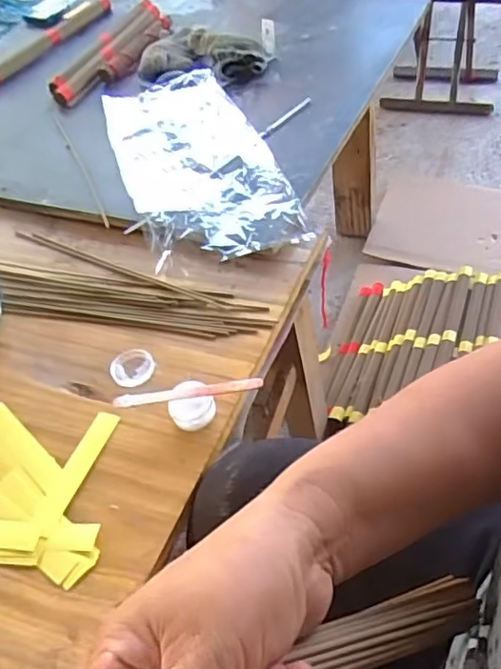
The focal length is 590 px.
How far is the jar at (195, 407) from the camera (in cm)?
49.9
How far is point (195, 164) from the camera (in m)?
0.720
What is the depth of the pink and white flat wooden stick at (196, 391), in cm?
49.3
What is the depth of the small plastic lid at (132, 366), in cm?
54.7
